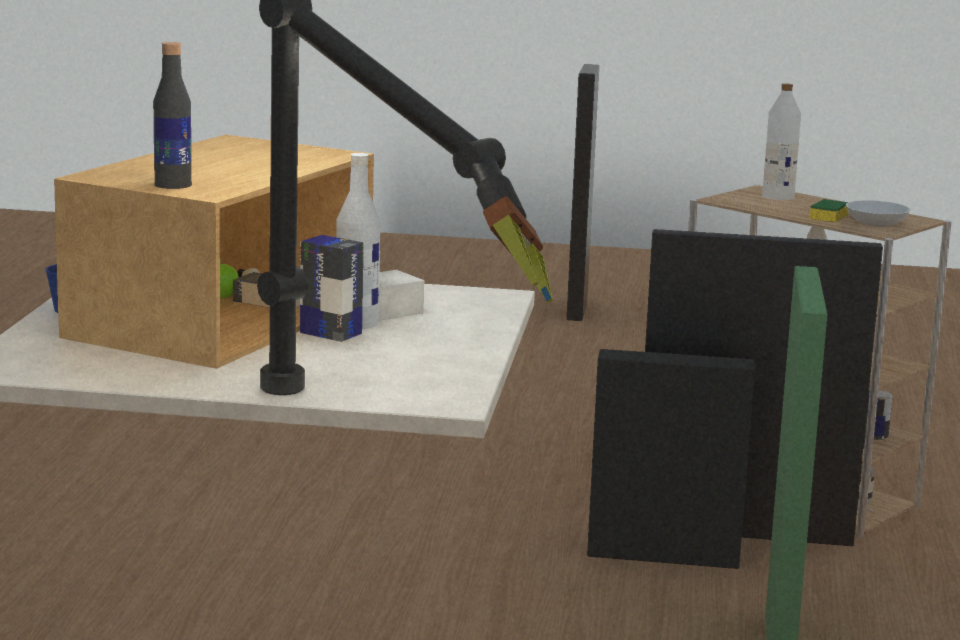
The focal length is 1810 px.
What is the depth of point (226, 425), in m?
5.413
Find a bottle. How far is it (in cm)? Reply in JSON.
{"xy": [172, 124], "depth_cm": 289.2}
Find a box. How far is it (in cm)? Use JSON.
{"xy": [332, 287], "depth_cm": 305.5}
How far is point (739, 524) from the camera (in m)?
4.482
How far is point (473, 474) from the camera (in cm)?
509.0
